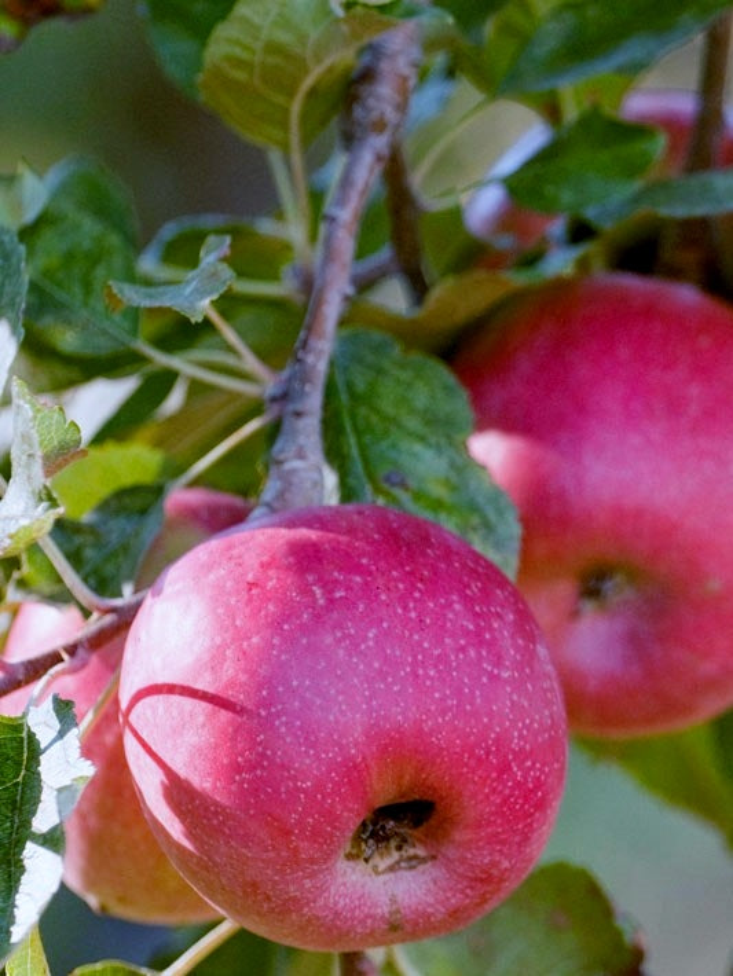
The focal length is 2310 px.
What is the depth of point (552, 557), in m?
0.452
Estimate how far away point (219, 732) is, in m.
0.345
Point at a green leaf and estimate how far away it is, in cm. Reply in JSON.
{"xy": [413, 443], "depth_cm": 42.9}
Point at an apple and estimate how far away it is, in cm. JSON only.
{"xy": [343, 727], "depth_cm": 34.3}
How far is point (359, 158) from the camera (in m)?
0.439
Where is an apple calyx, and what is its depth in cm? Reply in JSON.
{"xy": [392, 837], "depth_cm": 36.8}
